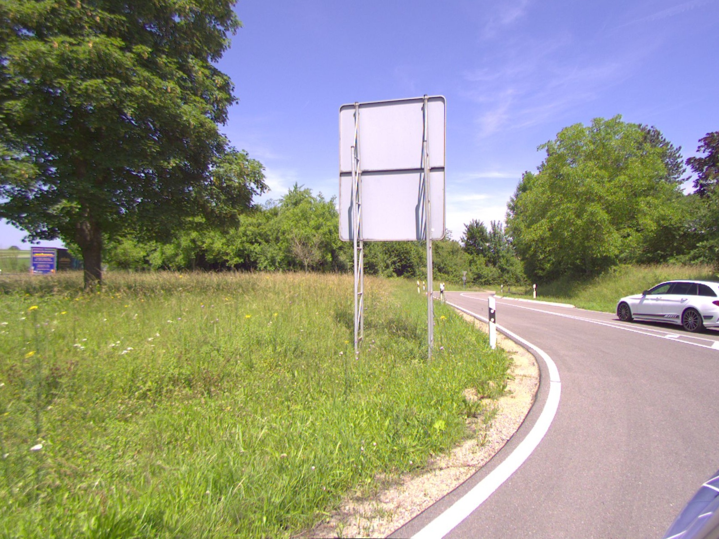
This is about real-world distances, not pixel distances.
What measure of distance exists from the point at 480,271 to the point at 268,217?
39.2 m

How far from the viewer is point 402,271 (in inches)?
2403

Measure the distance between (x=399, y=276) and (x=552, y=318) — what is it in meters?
43.5

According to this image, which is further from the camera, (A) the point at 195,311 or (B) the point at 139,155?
(B) the point at 139,155

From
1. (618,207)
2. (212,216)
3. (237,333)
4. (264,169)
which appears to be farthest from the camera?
(618,207)

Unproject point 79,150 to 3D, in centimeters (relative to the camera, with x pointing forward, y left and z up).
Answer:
(1387, 875, 358)

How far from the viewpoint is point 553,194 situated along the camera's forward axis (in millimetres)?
32283

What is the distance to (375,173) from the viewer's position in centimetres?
836

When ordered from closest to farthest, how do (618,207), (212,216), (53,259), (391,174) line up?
(391,174) < (212,216) < (618,207) < (53,259)

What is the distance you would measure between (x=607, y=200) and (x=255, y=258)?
106 feet

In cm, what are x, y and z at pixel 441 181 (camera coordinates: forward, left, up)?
(802, -148, 153)

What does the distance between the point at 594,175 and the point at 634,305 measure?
16.9 m

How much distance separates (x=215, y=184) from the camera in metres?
14.6

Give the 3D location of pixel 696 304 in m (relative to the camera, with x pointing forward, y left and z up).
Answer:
(12.46, -9.38, -0.94)

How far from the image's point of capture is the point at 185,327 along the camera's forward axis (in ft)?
22.2

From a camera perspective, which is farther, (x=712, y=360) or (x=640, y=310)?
(x=640, y=310)

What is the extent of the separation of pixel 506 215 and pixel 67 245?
153ft

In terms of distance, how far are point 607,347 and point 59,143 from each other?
47.3 ft

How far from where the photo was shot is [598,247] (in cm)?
2919

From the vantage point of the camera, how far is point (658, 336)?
1101 cm

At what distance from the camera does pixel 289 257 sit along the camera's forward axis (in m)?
44.8

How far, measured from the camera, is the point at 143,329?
6855 mm
